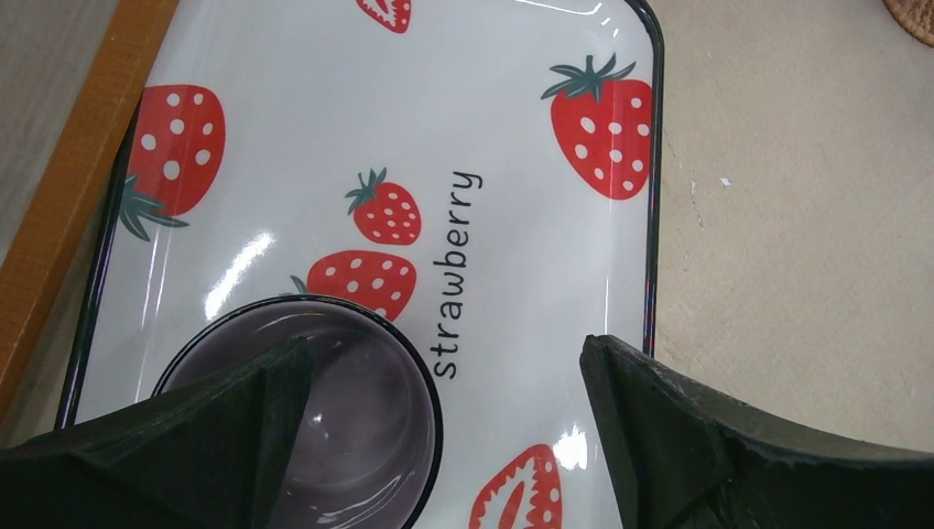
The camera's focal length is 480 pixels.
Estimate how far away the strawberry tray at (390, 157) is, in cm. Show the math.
Physical size ≈ 27.1 cm
Edge pixels: (97, 251), (656, 268)
Size in the image = √((656 - 97)² + (268 - 251)²) = 559 px
Depth = focal length · physical size / size in the image = 480 · 27.1 / 559 = 23.3 cm
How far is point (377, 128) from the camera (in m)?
0.249
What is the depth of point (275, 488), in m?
0.123
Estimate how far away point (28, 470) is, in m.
0.056
